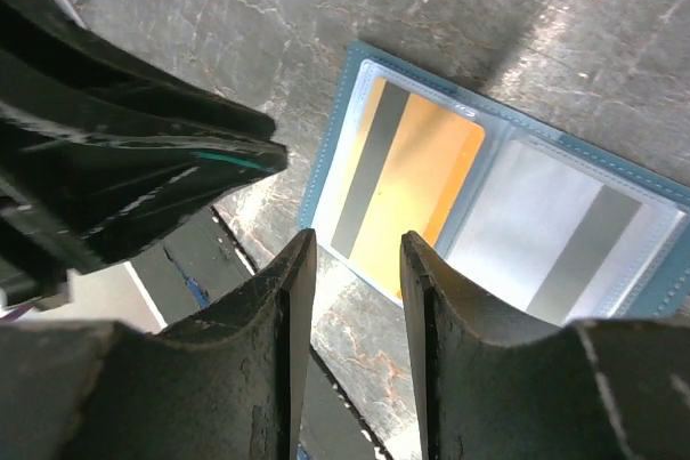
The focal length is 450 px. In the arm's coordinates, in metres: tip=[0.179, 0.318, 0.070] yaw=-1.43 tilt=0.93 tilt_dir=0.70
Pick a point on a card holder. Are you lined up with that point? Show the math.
Card holder: at (553, 223)
Where the gripper would land if lowered vertically: (426, 215)
Error right in the picture ≈ 0.051 m
Error up in the picture ≈ 0.002 m
Picture right, in the arm's axes = (cos(yaw), sin(yaw)) = (cos(-1.43), sin(-1.43)) = (0.140, -0.990)
Picture up, in the arm's axes = (-sin(yaw), cos(yaw)) = (0.990, 0.140)
Move = error right * picture right + error up * picture up = 0.051 * (0.140, -0.990) + 0.002 * (0.990, 0.140) = (0.009, -0.050) m
Target = tip + move = (0.179, 0.318) + (0.009, -0.050) = (0.188, 0.268) m
Distance to move = sqrt(0.009^2 + (-0.050)^2) = 0.051 m
Lined up (within 0.02 m)? 0.051 >= 0.02, so no
